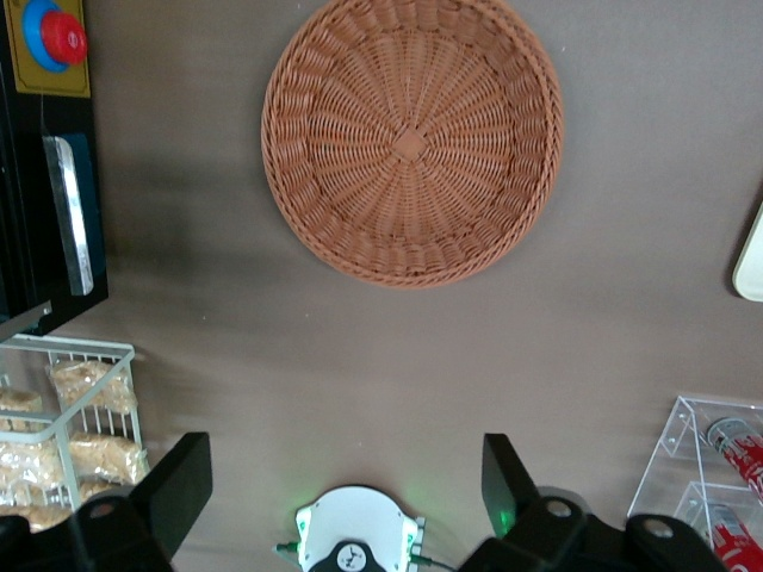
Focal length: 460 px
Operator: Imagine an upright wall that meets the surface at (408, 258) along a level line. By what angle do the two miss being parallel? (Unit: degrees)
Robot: 34
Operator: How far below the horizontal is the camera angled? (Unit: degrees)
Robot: 68
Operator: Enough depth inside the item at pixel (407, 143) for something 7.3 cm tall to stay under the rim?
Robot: no
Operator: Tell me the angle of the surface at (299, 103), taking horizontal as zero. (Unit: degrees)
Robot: 56
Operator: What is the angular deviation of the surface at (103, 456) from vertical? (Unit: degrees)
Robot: 77
